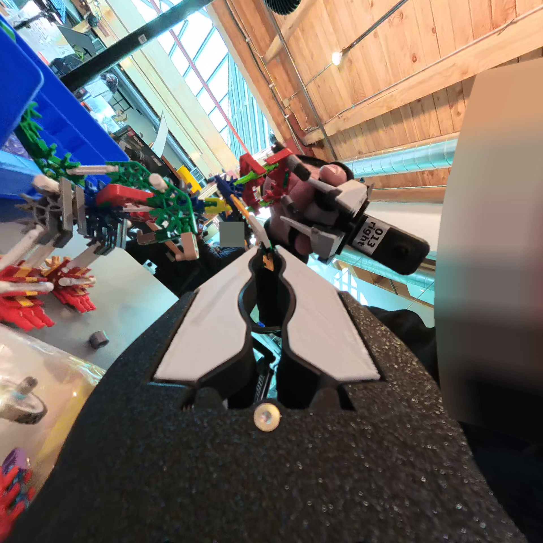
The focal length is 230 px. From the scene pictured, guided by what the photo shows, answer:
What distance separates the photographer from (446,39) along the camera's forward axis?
1.930m

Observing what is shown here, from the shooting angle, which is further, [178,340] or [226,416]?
[178,340]

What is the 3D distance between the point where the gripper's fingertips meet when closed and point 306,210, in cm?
8.6

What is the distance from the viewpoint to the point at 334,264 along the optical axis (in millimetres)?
4765

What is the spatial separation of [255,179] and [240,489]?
0.475 feet

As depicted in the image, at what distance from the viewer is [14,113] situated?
0.117 metres

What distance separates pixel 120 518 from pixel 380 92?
11.712 ft

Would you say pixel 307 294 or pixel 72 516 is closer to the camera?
pixel 72 516

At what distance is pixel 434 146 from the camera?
1789 millimetres

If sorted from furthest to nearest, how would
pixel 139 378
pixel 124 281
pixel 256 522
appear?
pixel 124 281 → pixel 139 378 → pixel 256 522

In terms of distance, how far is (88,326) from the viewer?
0.172m

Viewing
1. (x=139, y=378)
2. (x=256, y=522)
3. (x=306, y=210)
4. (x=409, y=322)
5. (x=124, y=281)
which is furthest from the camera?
(x=409, y=322)

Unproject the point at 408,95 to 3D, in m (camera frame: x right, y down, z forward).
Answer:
(1.329, -1.704, 2.204)

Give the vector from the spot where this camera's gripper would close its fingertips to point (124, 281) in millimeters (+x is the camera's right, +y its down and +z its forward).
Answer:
(-181, 27, 129)

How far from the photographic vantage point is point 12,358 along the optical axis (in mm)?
103

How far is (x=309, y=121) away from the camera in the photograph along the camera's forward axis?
389.0 centimetres

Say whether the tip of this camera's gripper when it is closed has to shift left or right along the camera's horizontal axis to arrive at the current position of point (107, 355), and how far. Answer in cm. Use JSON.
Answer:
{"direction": "left", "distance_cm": 12.1}

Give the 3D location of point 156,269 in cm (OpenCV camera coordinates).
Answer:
(-84.5, -1.3, 167.1)

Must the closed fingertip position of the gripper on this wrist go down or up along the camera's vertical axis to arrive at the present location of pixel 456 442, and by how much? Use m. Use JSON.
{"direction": "down", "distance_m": 0.053}

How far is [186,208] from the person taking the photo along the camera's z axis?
0.136 meters

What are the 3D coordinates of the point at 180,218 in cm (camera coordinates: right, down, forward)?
(-5.5, -3.2, 13.8)

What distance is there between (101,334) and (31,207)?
0.294 ft

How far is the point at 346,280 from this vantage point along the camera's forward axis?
446.8 centimetres

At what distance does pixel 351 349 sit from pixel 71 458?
0.073 metres

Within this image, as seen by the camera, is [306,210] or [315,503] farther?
[306,210]

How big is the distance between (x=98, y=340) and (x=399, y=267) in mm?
287

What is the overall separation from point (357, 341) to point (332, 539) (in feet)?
0.150
